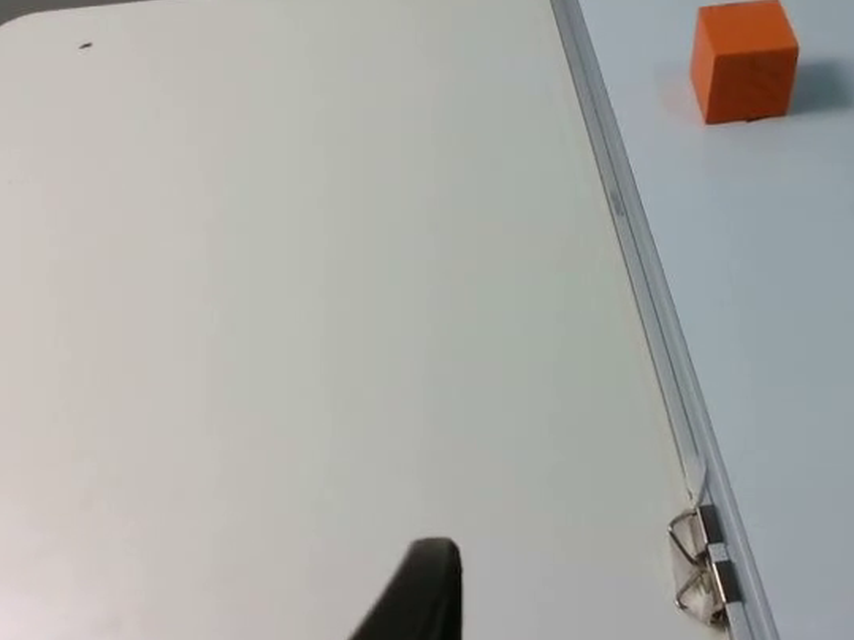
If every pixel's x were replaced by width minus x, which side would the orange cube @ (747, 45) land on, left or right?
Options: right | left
left
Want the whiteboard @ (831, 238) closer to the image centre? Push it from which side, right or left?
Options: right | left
right
